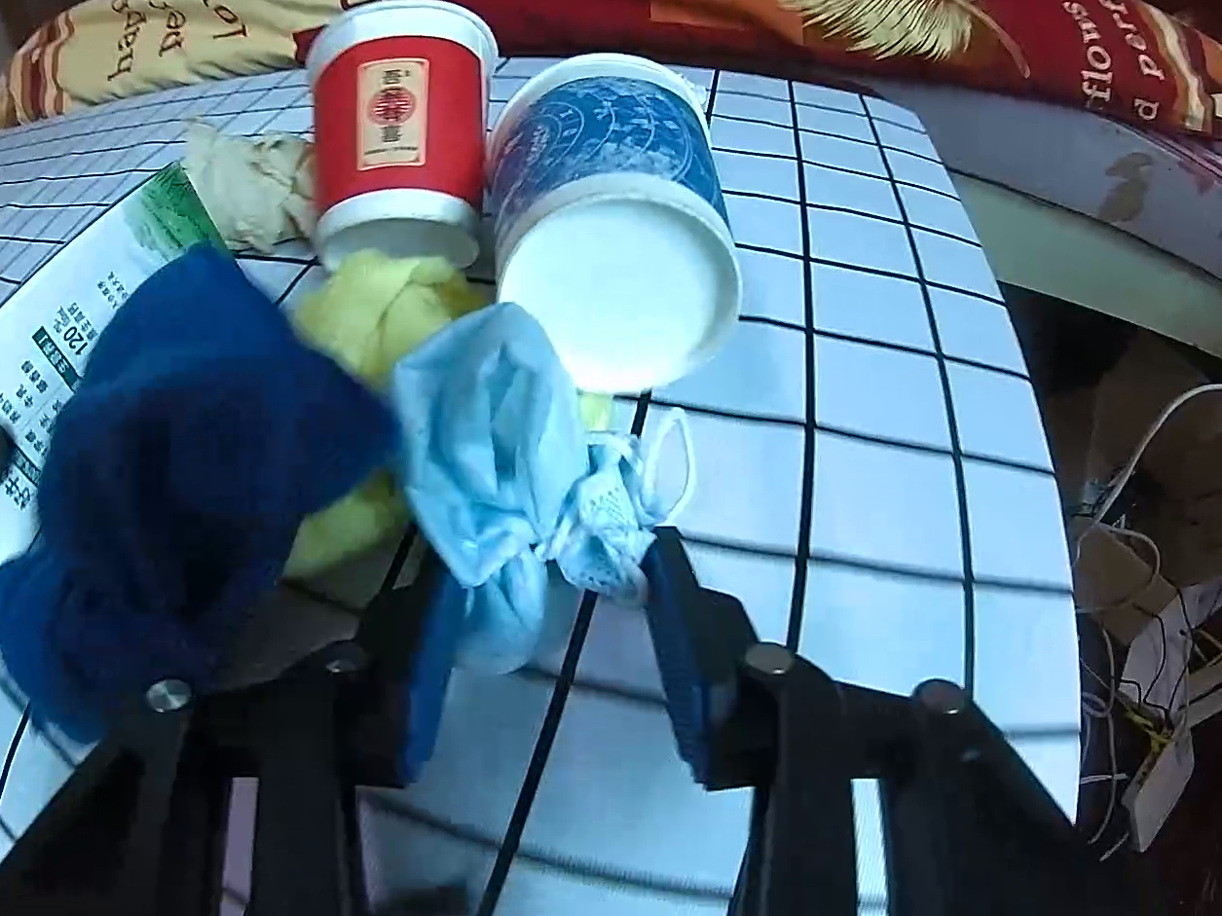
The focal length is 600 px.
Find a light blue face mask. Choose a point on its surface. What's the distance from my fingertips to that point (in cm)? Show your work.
Where the fingertips would meet: pixel (555, 554), depth: about 12.9 cm
Light blue face mask: pixel (508, 489), depth: about 10.3 cm
Forward = object depth - fingertip depth = 10.3 - 12.9 = -2.6 cm
Right of the fingertips: about -0.8 cm
Down from the fingertips: about -1.9 cm
Straight-line distance = sqrt(forward^2 + right^2 + down^2) = sqrt((-2.6)^2 + (-0.8)^2 + (-1.9)^2) = 3.3 cm
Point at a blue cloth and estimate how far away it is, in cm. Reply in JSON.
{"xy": [205, 431], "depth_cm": 8.5}
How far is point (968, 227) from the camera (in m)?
0.207
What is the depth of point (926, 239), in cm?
20.1
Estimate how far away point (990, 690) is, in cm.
9.5
